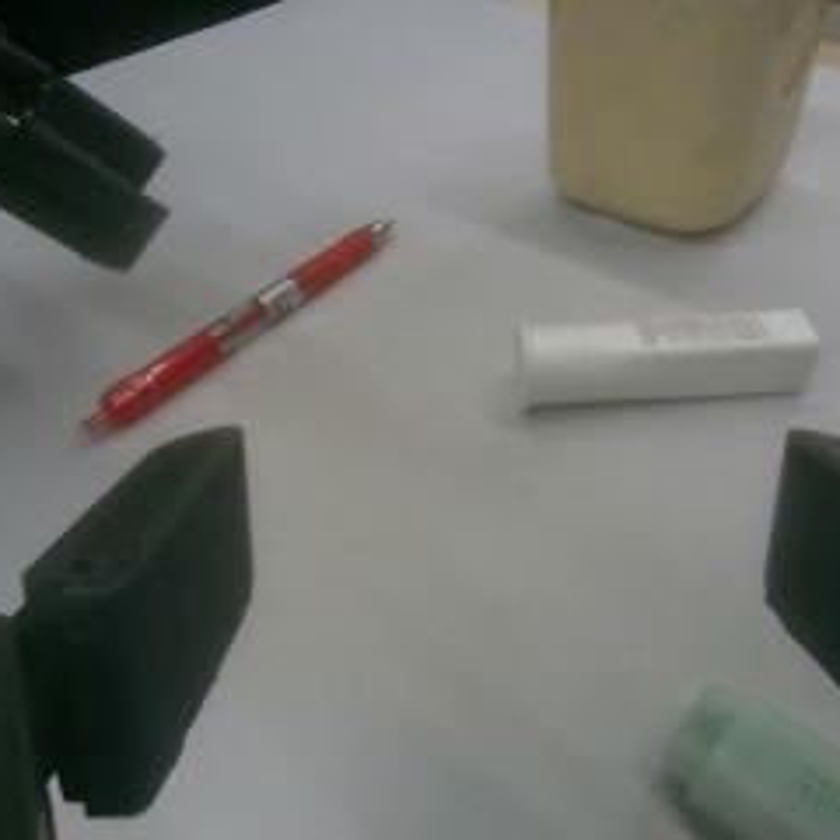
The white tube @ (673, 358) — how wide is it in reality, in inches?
0.9in.
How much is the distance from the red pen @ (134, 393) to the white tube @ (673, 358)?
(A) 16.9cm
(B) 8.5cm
(A) 16.9cm
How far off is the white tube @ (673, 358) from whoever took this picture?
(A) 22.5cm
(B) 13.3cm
(A) 22.5cm
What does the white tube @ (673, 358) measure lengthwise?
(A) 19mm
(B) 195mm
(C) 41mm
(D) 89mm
(D) 89mm
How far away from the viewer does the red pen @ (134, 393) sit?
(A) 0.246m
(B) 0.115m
(A) 0.246m
